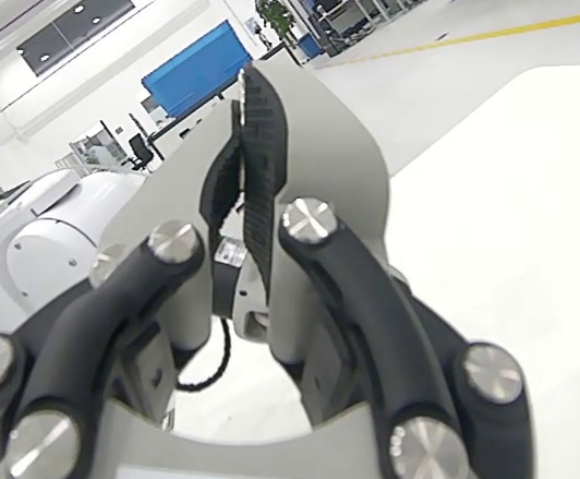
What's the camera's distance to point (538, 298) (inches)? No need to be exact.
Its depth is about 15 in.

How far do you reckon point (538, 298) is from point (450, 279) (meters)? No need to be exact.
Approximately 0.08 m.

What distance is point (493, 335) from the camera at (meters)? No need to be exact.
0.39 m, roughly.

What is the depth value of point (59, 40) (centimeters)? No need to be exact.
Estimated at 585 cm.

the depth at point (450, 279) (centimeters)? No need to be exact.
It's 46 cm away.

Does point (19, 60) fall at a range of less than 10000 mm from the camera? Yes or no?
yes

